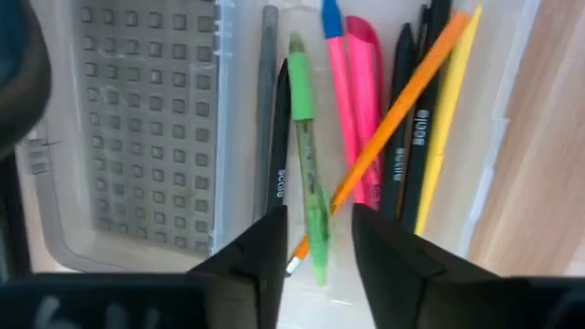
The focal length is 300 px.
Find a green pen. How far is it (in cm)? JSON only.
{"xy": [299, 72], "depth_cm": 16.0}
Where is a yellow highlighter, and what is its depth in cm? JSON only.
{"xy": [460, 56], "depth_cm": 14.1}
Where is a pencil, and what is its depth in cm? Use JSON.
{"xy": [437, 55], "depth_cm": 13.3}
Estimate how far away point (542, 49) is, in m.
0.146
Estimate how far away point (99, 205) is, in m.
0.228
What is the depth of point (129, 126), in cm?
20.3
